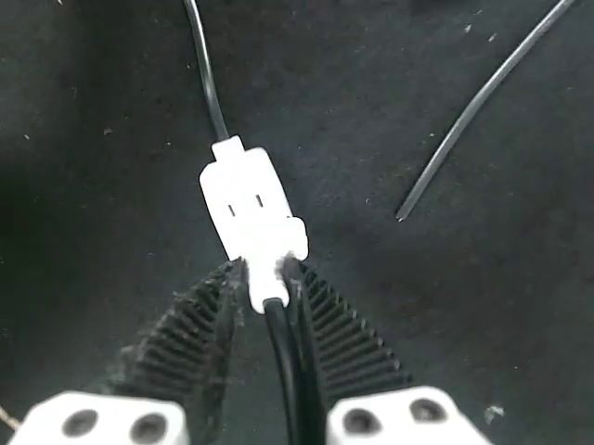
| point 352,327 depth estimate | 9.9 centimeters |
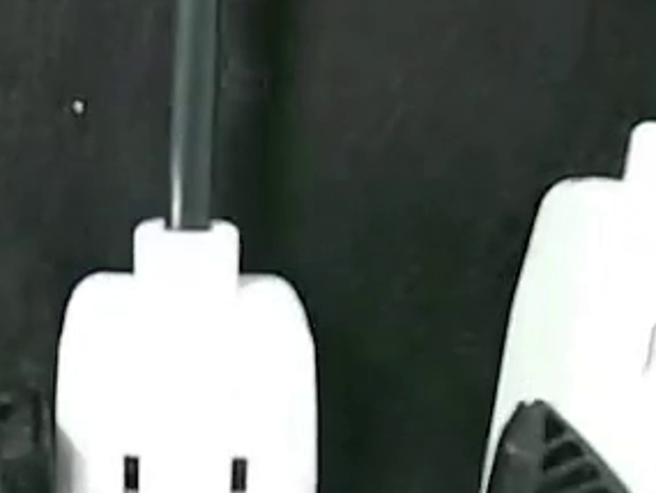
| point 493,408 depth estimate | 14.1 centimeters |
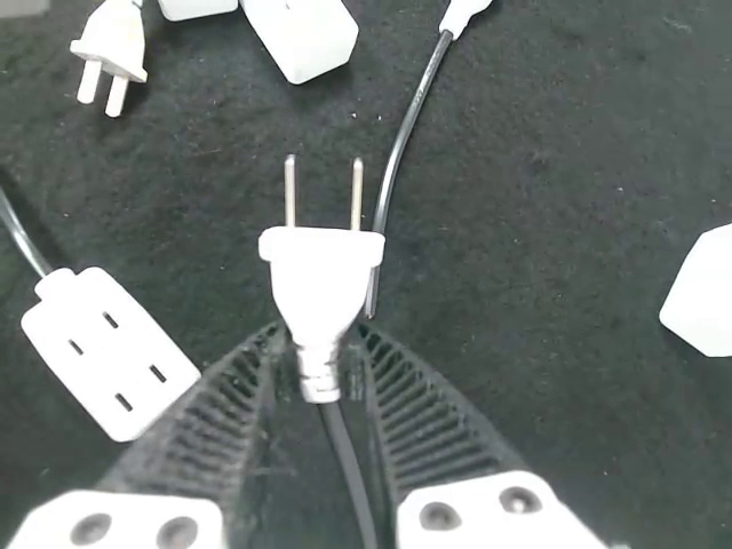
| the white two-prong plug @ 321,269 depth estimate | 10.4 centimeters |
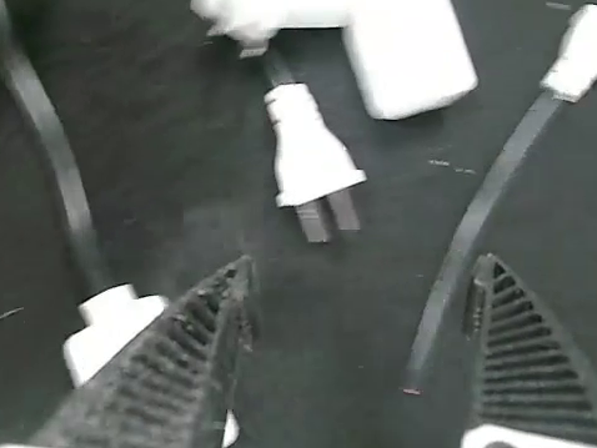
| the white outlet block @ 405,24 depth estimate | 19.3 centimeters |
